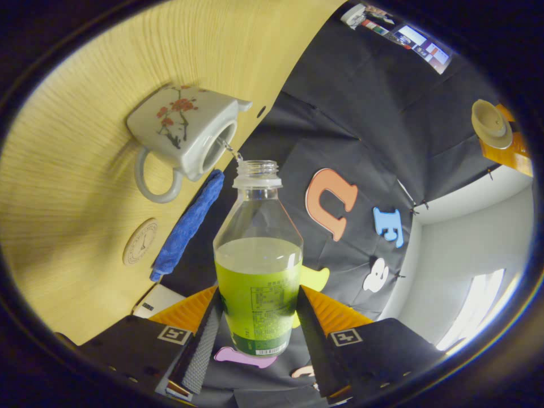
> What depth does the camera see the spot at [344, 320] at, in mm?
around 79 millimetres
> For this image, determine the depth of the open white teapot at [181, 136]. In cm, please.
around 8.5 centimetres
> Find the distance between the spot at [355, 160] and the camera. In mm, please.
around 943 millimetres
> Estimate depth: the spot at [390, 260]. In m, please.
around 1.031 metres
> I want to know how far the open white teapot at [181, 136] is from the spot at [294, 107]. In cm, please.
around 94.7 centimetres
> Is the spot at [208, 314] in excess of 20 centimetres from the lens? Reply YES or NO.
NO
